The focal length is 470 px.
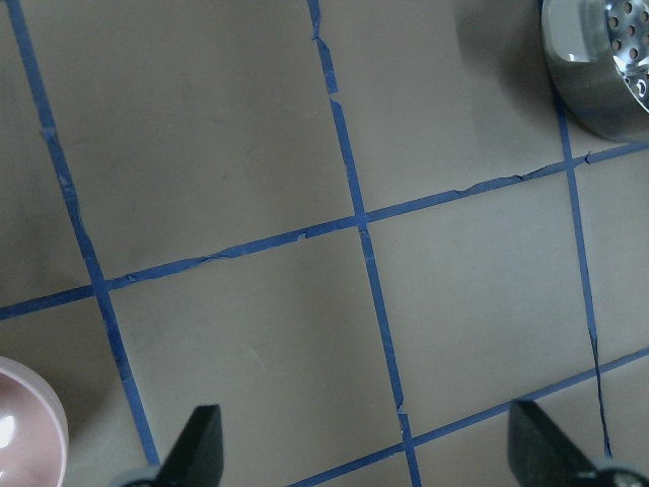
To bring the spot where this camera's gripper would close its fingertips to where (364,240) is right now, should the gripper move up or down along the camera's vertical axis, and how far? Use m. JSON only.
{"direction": "up", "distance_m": 0.059}

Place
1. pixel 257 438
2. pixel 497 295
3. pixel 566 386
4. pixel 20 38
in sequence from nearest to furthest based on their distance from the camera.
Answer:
pixel 20 38, pixel 257 438, pixel 497 295, pixel 566 386

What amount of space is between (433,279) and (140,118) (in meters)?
0.305

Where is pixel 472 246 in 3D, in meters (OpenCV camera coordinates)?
(0.143, 0.006, 0.473)

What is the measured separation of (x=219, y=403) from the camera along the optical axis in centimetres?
42.5

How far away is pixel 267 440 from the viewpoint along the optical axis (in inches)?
17.29

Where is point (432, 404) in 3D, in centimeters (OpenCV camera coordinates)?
(10.4, 16.8, 48.0)

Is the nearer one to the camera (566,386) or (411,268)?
(411,268)

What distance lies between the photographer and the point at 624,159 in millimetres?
508

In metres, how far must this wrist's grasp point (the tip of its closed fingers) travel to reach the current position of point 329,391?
0.303

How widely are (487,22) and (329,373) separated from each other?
1.217 feet

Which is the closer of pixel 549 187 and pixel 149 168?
pixel 149 168

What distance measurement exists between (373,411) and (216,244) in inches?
8.88

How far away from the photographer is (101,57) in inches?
14.70

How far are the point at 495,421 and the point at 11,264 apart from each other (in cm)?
48.3

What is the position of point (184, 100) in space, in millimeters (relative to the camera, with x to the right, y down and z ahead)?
(-123, -117, 392)

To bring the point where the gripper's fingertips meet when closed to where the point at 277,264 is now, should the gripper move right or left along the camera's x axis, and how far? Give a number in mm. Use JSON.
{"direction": "left", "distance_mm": 59}

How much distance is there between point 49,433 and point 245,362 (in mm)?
169

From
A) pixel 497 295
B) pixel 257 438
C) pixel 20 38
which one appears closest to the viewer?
pixel 20 38

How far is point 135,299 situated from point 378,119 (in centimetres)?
26.9

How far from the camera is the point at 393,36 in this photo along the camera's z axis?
1.414ft

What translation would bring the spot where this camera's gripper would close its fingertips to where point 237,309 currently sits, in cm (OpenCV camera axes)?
(-9.4, 0.2, 26.1)

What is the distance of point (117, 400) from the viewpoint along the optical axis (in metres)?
0.403

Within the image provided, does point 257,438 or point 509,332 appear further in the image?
point 509,332

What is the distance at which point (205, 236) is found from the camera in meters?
0.408

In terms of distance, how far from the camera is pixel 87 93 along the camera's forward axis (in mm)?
374

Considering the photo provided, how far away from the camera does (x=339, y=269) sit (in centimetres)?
44.1
